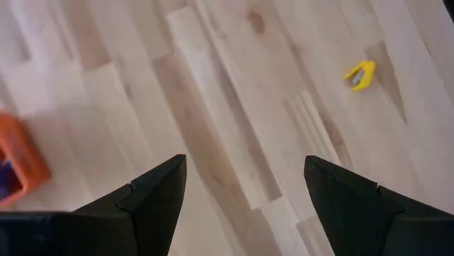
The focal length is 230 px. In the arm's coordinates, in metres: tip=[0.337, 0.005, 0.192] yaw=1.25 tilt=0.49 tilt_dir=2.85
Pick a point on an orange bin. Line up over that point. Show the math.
Orange bin: at (19, 153)
Where the gripper would land: (239, 165)
Error right in the picture ~ -0.237 m
Error up in the picture ~ 0.014 m
Picture right, in the arm's axes = (cos(yaw), sin(yaw)) = (cos(1.25), sin(1.25)) = (0.315, 0.949)
Picture up, in the arm's axes = (-sin(yaw), cos(yaw)) = (-0.949, 0.315)
Move = error right * picture right + error up * picture up = -0.237 * (0.315, 0.949) + 0.014 * (-0.949, 0.315) = (-0.088, -0.221) m
Target = tip + move = (0.337, 0.005) + (-0.088, -0.221) = (0.249, -0.216) m
Length of the move = sqrt((-0.088)**2 + (-0.221)**2) = 0.238 m
Lined up to begin with (within 0.02 m)? 0.238 >= 0.02, so no
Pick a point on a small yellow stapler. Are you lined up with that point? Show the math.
Small yellow stapler: at (360, 75)
Where the gripper would land: (239, 165)
Error right in the picture ~ 0.159 m
Error up in the picture ~ 0.116 m
Picture right, in the arm's axes = (cos(yaw), sin(yaw)) = (cos(1.25), sin(1.25)) = (0.315, 0.949)
Picture up, in the arm's axes = (-sin(yaw), cos(yaw)) = (-0.949, 0.315)
Move = error right * picture right + error up * picture up = 0.159 * (0.315, 0.949) + 0.116 * (-0.949, 0.315) = (-0.060, 0.187) m
Target = tip + move = (0.337, 0.005) + (-0.060, 0.187) = (0.277, 0.192) m
Length of the move = sqrt((-0.060)**2 + 0.187**2) = 0.196 m
Lined up (within 0.02 m)? 0.196 >= 0.02, so no
